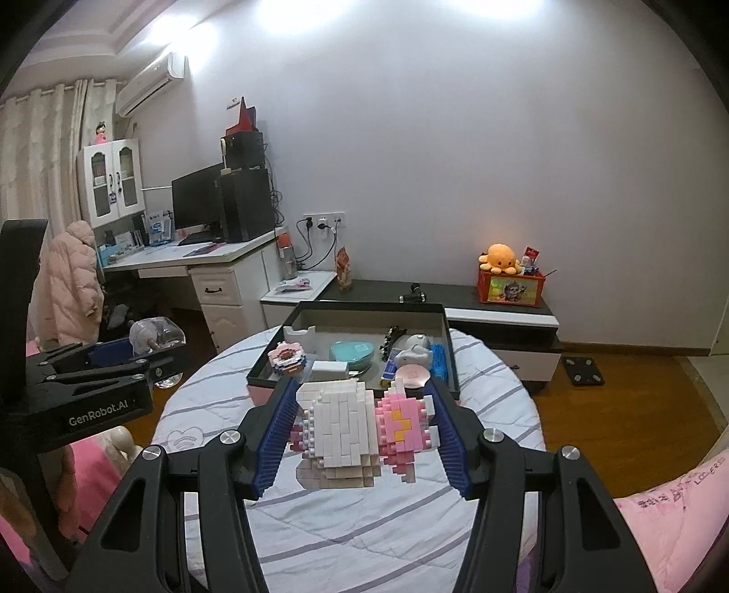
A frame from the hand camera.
Seen from the camera, the surface at 524,322 lies at a depth of 1.101 meters.
Of the surface at 547,381 and the surface at 422,535, the one with the larger depth is the surface at 547,381.
Of the surface at 227,108 and the surface at 465,482, the one nearer the lens is the surface at 465,482.
Seen from the camera, the surface at 241,86 lies at a depth of 1.207 meters.
The real-world distance between the surface at 524,322 and the surface at 227,108 is approximately 1.835 meters.
distance from the surface at 465,482 to the surface at 422,535 is roughly 0.221 meters
